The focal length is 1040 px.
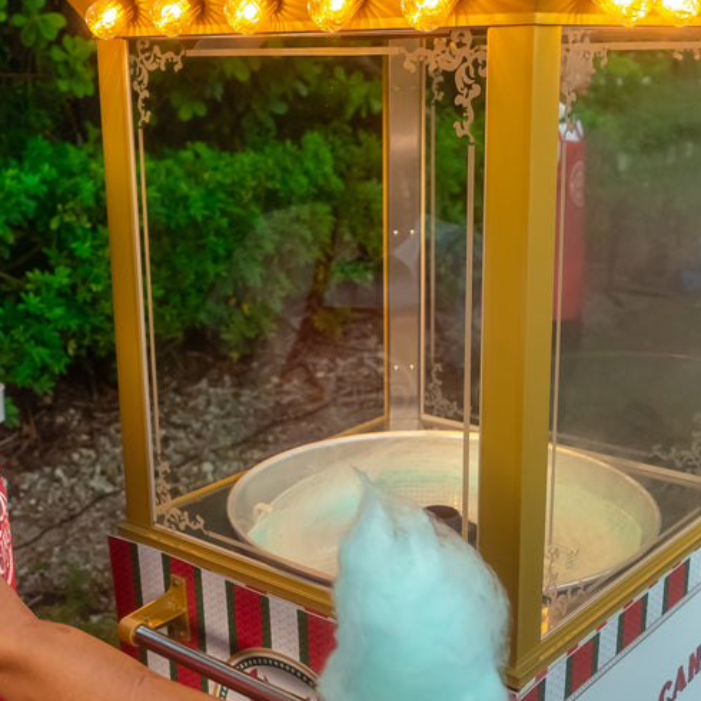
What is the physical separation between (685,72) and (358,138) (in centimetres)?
196

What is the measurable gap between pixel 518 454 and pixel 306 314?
3.37 meters

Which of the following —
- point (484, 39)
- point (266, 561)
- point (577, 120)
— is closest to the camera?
point (484, 39)

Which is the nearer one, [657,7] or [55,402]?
[657,7]

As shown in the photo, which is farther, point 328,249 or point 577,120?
point 328,249

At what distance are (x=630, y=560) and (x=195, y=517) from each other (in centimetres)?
81

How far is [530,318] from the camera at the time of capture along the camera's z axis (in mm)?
1443

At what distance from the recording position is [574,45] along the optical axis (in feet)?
4.93

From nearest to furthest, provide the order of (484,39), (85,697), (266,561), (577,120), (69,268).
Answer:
(85,697) < (484,39) < (266,561) < (577,120) < (69,268)

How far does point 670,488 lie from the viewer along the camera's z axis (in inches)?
83.6

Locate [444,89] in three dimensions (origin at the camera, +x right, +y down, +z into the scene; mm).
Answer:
(216, -600, 2395)

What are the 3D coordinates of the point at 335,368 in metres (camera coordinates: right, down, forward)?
(-0.06, 0.07, 4.06)

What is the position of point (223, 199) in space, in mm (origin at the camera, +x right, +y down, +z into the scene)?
(-587, -701, 4869)

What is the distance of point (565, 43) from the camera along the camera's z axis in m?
1.48

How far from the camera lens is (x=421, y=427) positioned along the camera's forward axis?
273cm

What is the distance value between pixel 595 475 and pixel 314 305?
2730mm

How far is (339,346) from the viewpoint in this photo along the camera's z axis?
430 centimetres

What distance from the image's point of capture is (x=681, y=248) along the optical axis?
322 cm

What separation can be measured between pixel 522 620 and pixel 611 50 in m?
1.09

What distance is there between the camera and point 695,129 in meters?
3.69

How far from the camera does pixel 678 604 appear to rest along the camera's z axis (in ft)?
6.60

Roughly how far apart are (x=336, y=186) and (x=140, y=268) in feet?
9.52

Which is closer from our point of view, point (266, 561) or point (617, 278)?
point (266, 561)
